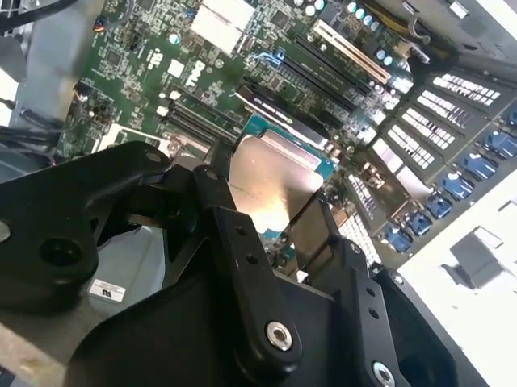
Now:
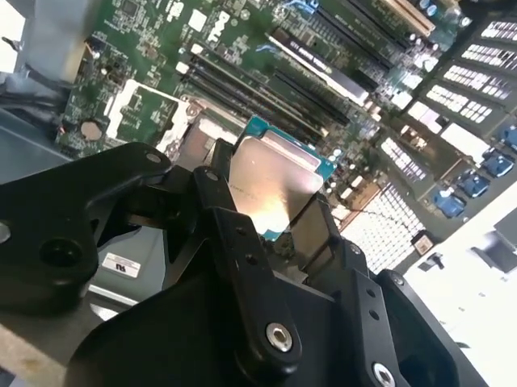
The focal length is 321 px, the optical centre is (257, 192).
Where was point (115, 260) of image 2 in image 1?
[101, 286]
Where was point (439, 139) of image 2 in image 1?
[394, 179]
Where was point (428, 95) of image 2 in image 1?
[389, 133]
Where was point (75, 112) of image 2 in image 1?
[66, 147]
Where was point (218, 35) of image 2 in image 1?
[195, 80]
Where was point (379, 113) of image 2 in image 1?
[338, 156]
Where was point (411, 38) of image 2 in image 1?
[371, 84]
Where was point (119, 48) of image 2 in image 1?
[105, 92]
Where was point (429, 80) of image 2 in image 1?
[390, 118]
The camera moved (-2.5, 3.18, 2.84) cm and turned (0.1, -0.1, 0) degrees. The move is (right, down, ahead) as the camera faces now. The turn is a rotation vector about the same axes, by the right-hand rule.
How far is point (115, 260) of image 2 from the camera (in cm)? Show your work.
Match in image 1: (101, 286)
Lens distortion: small
Corrected for the turn = (101, 286) rotated by (-0.1, 0.1, 0) degrees = (102, 287)
Parallax in y = 287 − 260 = 27 px
Pixels from centre = 287 − 192 = 95 px
Depth = (focal length × move down − pixels from centre × move ahead) ÷ parallax = (321 × 3.18 − 95 × 2.84) ÷ 27 = (1020.78 − 269.8) ÷ 27 = 750.98 ÷ 27 = 27.8 cm
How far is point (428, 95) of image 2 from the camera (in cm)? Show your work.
Match in image 1: (389, 133)
Lens distortion: small
Corrected for the turn = (389, 133) rotated by (-0.1, 0.1, 0) degrees = (390, 134)
Parallax in y = 134 − 95 = 39 px
Pixels from centre = 134 − 192 = -58 px
Depth = (focal length × move down − pixels from centre × move ahead) ÷ parallax = (321 × 3.18 − (-58) × 2.84) ÷ 39 = (1020.78 − (-164.72)) ÷ 39 = 1185.5 ÷ 39 = 30.4 cm
